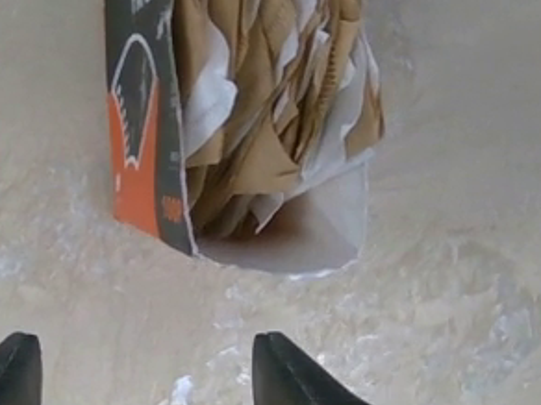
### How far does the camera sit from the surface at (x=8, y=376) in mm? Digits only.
111

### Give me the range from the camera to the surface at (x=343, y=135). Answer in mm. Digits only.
230

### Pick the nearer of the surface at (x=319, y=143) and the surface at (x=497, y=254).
surface at (x=319, y=143)

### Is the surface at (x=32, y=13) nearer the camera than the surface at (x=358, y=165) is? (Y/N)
N

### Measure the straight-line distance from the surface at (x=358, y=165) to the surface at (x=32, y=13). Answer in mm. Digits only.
177

